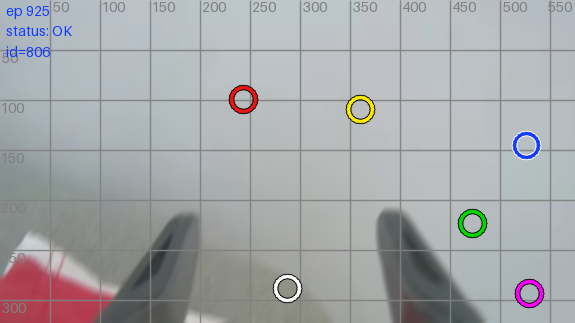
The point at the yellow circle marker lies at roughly 38.7 cm from the camera.
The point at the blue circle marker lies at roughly 40.6 cm from the camera.
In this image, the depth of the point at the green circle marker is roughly 45.7 cm.
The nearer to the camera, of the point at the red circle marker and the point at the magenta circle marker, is the point at the red circle marker.
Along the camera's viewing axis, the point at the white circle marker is 35.0 cm out.
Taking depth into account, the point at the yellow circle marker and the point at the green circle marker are 18.6 cm apart.
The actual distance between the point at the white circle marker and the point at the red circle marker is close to 16.1 cm.
